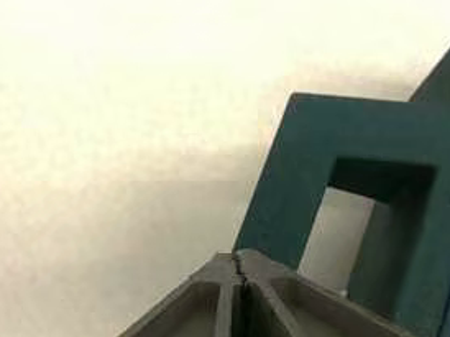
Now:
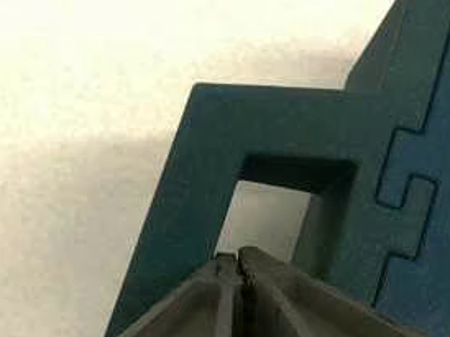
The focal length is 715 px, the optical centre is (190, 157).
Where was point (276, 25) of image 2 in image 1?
[341, 52]
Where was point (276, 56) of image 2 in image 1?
[340, 80]
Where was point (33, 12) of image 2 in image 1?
[117, 31]
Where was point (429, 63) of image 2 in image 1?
out of view
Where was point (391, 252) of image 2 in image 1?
out of view
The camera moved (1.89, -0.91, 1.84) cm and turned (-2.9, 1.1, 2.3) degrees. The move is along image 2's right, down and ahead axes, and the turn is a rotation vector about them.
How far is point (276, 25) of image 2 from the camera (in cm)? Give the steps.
In image 1: (341, 52)
Lens distortion: small
With the camera's turn undone = (341, 52) rotated by (2.9, -1.1, -2.3) degrees = (323, 9)
Parallax in x = 323 - 276 = 47 px
Pixels from centre = 323 - 190 = 133 px
Depth = (focal length * move right - pixels from centre * move ahead) / parallax = (715 * 1.89 - 133 * 1.84) / 47 = (1351.35 - 244.72) / 47 = 1106.63 / 47 = 23.5 cm
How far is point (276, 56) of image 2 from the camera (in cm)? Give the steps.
In image 1: (340, 80)
Lens distortion: small
With the camera's turn undone = (340, 80) rotated by (2.9, -1.1, -2.3) degrees = (323, 38)
Parallax in x = 323 - 276 = 47 px
Pixels from centre = 323 - 190 = 133 px
Depth = (focal length * move right - pixels from centre * move ahead) / parallax = (715 * 1.89 - 133 * 1.84) / 47 = (1351.35 - 244.72) / 47 = 1106.63 / 47 = 23.5 cm
